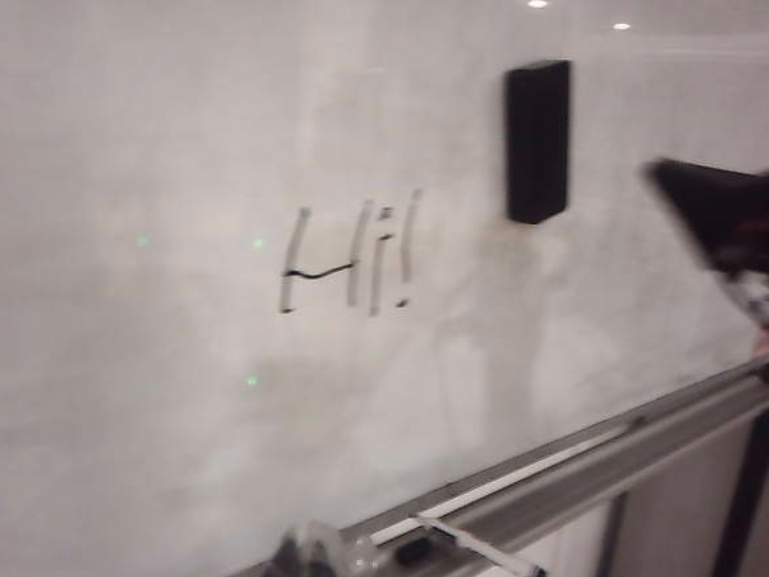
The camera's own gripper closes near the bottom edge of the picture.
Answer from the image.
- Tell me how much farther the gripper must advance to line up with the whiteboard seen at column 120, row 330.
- 0.241 meters more.
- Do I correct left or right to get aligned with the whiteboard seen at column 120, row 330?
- left
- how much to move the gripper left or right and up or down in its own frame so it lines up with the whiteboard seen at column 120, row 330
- Move the gripper 0.133 meters to the left and 0.099 meters down.
